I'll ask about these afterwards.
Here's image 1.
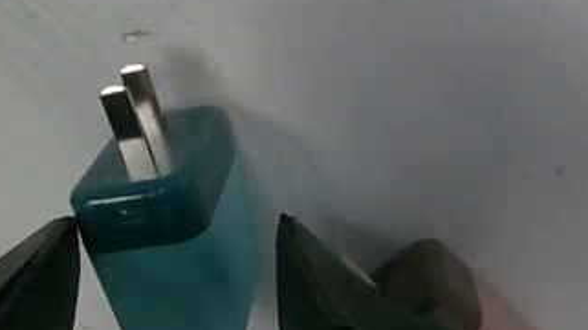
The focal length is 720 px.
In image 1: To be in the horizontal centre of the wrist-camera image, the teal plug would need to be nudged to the right.
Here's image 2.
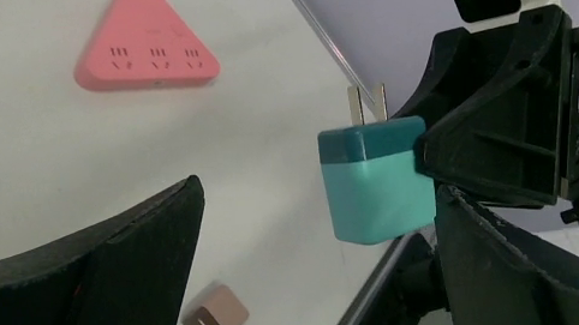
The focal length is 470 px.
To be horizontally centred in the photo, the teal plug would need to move left.
